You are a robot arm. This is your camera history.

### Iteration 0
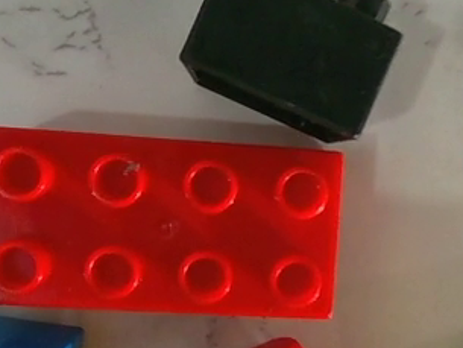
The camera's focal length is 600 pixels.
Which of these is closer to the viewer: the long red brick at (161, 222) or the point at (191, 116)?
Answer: the long red brick at (161, 222)
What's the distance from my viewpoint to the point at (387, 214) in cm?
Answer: 12.7 centimeters
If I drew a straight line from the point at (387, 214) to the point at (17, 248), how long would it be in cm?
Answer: 7.3 centimeters
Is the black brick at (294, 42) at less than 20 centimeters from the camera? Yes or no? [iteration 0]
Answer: yes
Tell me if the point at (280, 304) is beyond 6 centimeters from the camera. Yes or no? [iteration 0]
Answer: yes

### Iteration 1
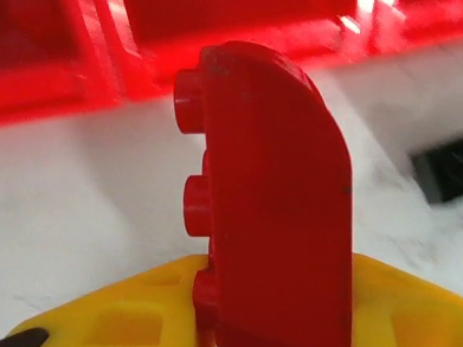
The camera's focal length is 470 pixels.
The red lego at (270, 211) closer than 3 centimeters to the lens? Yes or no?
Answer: no
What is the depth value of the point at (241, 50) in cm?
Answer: 6.2 centimeters

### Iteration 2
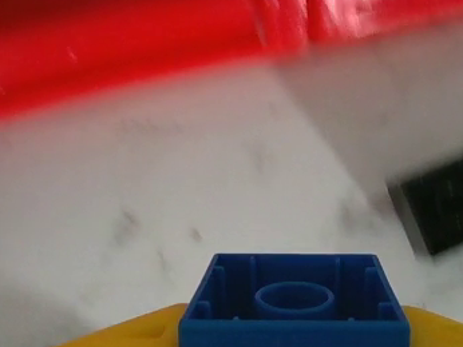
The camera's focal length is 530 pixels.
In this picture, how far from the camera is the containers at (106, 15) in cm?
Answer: 16.1 centimeters
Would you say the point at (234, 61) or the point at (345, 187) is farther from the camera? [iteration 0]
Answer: the point at (345, 187)
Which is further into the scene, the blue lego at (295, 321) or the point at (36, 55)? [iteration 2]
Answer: the point at (36, 55)
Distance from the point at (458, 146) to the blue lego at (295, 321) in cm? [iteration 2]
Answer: 15.3 centimeters
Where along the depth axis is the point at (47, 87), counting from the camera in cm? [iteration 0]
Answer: 12.8 centimeters
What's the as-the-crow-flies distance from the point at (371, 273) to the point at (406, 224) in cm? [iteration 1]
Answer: 18.4 centimeters
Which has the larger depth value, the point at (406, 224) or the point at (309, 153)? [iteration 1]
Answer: the point at (406, 224)
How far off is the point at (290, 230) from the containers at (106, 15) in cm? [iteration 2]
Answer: 10.0 centimeters
